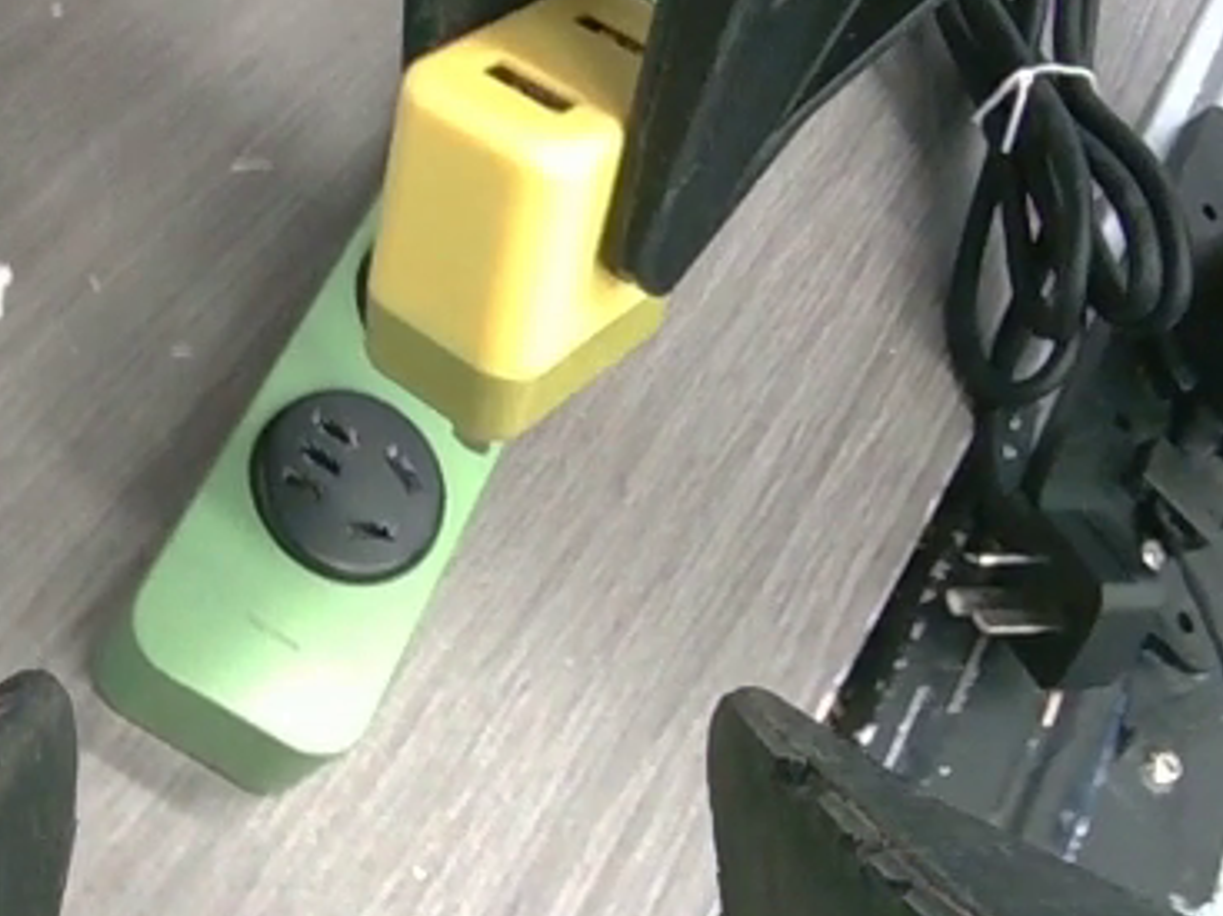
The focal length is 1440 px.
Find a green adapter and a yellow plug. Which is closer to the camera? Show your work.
Green adapter: pixel (258, 644), depth ≈ 24.0 cm
Yellow plug: pixel (501, 318), depth ≈ 17.0 cm
Depths: 17.0 < 24.0
Answer: yellow plug
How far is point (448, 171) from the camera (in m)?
0.163
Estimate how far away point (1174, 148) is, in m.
0.454
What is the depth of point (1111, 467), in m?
0.376
